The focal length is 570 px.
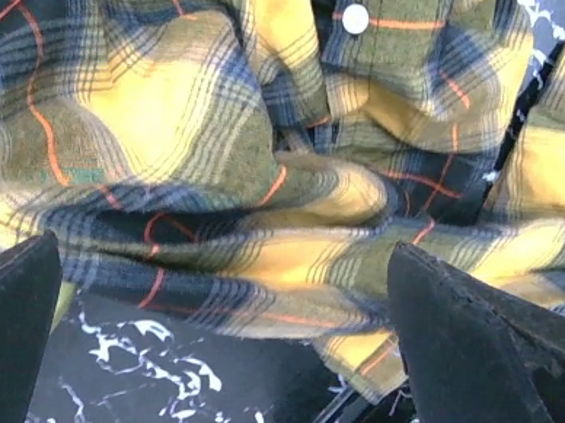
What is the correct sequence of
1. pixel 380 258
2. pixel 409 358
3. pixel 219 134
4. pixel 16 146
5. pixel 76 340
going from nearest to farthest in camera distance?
pixel 409 358
pixel 16 146
pixel 219 134
pixel 380 258
pixel 76 340

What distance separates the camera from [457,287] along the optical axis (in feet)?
0.361

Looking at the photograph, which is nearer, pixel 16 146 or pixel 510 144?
pixel 16 146

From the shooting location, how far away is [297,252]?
228 millimetres

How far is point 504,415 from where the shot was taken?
90mm

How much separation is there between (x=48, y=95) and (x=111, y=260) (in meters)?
0.058

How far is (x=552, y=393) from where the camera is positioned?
0.077 m

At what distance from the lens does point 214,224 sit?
0.666ft

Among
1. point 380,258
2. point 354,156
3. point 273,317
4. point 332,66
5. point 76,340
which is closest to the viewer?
point 273,317

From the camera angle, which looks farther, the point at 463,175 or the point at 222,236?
the point at 463,175

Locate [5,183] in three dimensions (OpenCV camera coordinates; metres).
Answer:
(-0.083, -0.008, 0.163)

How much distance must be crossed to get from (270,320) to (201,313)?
30 mm

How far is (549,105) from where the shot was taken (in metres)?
0.363

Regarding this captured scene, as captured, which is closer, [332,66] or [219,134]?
[219,134]

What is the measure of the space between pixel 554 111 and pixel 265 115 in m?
0.234

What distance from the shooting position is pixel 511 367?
0.087 metres

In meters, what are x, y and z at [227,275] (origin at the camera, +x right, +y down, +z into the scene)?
(-0.021, 0.024, 0.214)

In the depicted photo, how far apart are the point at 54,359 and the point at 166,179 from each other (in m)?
0.275

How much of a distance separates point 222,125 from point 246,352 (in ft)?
0.817

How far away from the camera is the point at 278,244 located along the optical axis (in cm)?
22.1

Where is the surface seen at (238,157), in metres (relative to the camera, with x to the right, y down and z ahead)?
(-0.015, -0.019, 0.196)

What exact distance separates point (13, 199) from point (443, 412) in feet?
0.422

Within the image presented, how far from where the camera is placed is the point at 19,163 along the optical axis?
0.541ft
